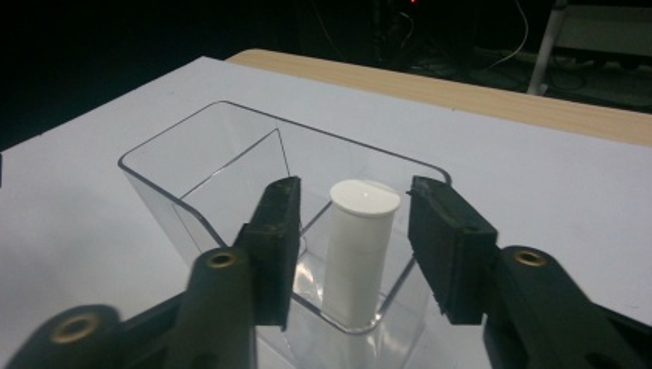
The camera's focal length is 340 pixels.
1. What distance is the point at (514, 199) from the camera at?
23 centimetres
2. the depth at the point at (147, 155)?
15 centimetres
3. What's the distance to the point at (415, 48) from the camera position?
167 centimetres
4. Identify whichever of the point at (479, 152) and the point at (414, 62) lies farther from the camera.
the point at (414, 62)
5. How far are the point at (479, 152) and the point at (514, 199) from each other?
6 centimetres
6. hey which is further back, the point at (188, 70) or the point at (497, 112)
the point at (188, 70)
